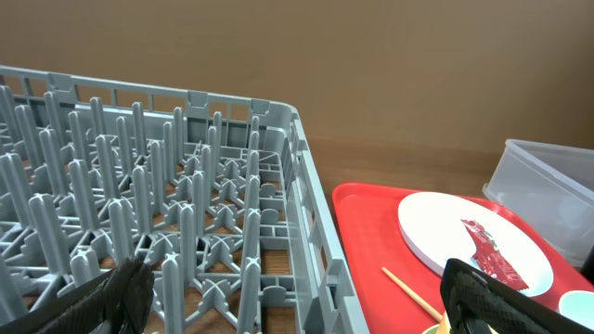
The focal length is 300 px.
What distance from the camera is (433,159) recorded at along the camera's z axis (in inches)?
25.32

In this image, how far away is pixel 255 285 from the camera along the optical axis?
20.5 centimetres

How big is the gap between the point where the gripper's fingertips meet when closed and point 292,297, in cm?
19.8

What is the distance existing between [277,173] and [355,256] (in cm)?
16.6

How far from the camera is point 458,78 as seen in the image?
0.632 m

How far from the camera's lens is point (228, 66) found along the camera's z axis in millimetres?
556

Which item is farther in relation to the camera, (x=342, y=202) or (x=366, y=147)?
(x=366, y=147)

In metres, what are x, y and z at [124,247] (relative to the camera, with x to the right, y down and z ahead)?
(-0.141, 0.064, 0.243)

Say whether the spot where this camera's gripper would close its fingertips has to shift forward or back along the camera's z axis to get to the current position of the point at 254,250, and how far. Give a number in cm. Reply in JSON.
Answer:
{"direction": "forward", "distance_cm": 16.4}

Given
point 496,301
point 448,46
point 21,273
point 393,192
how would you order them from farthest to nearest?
point 448,46, point 393,192, point 21,273, point 496,301

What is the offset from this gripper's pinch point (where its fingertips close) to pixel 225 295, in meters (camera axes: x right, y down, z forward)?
(-0.062, 0.077, 0.167)

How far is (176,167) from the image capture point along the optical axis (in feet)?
1.362

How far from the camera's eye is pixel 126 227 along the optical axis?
236 millimetres

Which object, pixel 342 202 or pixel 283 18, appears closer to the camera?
pixel 342 202

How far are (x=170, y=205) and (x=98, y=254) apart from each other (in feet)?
0.261

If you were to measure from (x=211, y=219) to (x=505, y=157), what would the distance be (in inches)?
19.20

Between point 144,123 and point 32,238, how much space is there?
0.212 metres

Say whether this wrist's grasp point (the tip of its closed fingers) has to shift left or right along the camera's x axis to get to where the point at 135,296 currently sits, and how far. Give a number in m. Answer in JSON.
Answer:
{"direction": "left", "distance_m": 0.046}

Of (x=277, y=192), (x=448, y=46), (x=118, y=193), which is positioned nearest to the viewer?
(x=118, y=193)

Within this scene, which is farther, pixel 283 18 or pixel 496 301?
pixel 283 18

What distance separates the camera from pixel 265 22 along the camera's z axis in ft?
1.726

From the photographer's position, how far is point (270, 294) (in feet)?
0.859

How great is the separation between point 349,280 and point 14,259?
0.919 feet

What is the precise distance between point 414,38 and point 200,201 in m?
0.513

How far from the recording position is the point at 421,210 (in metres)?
0.441

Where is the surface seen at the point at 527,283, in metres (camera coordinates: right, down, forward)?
(0.265, 0.133, 0.343)

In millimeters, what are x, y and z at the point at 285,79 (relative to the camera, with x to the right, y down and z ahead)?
(-25, -172, 583)
